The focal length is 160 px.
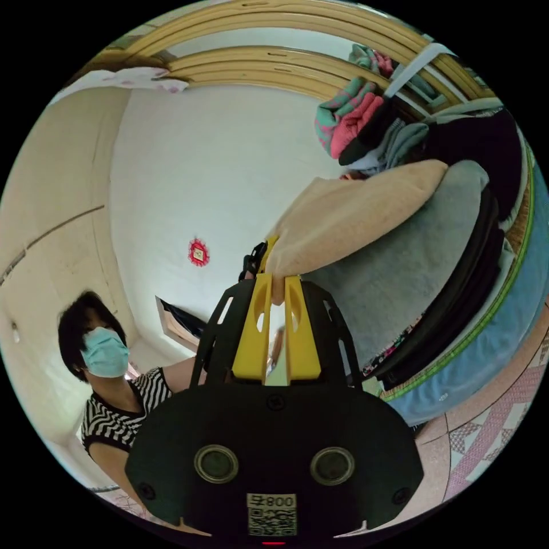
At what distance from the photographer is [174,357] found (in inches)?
146.23

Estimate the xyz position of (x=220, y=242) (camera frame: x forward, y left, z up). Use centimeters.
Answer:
(159.0, 60.0, 38.1)

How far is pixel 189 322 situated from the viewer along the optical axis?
7.988 feet

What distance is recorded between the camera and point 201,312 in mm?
2266

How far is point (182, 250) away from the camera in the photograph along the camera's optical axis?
5.731 ft

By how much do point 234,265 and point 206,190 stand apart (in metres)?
0.827

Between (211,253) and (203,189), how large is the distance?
68.0 cm

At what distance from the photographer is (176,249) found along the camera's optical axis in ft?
5.761

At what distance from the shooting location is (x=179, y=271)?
1936 millimetres

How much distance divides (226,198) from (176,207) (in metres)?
0.644

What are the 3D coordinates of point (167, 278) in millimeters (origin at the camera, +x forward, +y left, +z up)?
(2059, 1624, 12)

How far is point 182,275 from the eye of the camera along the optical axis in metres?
1.970

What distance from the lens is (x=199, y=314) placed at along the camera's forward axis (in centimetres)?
230.7

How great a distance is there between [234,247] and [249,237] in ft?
0.659

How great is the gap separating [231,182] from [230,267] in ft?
2.903

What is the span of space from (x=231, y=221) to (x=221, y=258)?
0.449 metres

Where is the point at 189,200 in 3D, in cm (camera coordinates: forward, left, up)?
(140.9, 91.6, 81.0)

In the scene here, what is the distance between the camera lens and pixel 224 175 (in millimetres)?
1231
